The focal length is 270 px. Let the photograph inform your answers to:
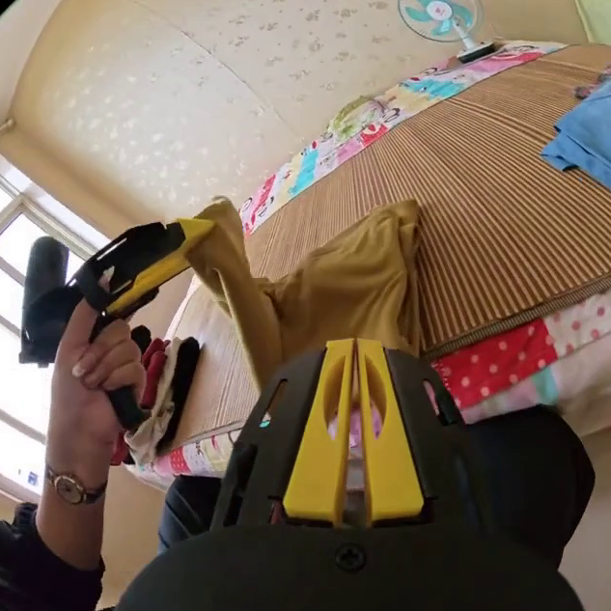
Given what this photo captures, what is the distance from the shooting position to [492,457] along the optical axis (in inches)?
6.17

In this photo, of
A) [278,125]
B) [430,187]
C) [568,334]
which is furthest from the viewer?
[278,125]

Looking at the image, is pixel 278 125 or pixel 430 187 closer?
pixel 430 187

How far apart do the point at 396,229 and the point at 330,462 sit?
0.956ft

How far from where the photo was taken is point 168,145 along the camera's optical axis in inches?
55.46

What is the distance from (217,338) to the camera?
0.652 meters

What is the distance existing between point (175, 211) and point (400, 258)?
1.863m

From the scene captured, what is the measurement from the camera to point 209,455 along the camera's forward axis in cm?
40.8

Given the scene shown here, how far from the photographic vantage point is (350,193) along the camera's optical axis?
0.574 metres

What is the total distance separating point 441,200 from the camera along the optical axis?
336 mm

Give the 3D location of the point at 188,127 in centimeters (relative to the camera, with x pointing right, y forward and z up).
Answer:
(-68.4, 133.6, 101.7)

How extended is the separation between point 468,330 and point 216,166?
1.688m

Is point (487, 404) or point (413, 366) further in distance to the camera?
point (487, 404)

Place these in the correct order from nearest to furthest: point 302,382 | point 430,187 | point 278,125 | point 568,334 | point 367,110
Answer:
point 302,382, point 568,334, point 430,187, point 367,110, point 278,125

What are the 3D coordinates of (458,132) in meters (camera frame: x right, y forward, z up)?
(0.280, 0.430, 0.354)

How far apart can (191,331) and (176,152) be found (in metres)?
1.219

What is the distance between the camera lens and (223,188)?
1598 millimetres

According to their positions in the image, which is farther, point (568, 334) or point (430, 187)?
point (430, 187)

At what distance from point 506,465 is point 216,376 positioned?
1.682ft

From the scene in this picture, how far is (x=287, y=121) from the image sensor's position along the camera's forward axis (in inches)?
50.41

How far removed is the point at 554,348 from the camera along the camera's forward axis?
0.145m

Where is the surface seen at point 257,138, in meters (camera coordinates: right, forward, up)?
(-0.284, 1.366, 0.914)

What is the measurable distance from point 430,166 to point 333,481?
50.1 cm
